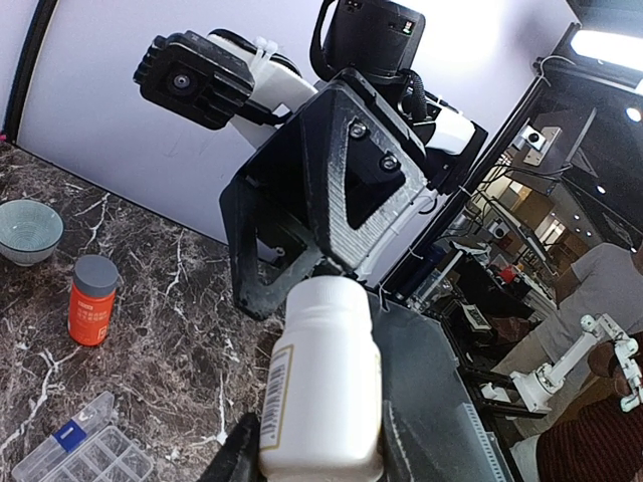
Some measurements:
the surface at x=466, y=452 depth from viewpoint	56.5 centimetres.
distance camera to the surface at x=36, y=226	38.6 centimetres.
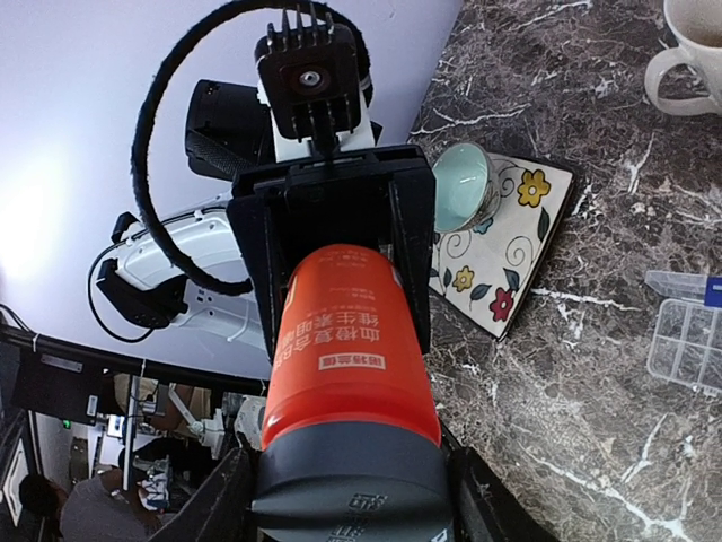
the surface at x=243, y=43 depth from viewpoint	59.6 centimetres.
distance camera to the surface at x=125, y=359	72.5 centimetres.
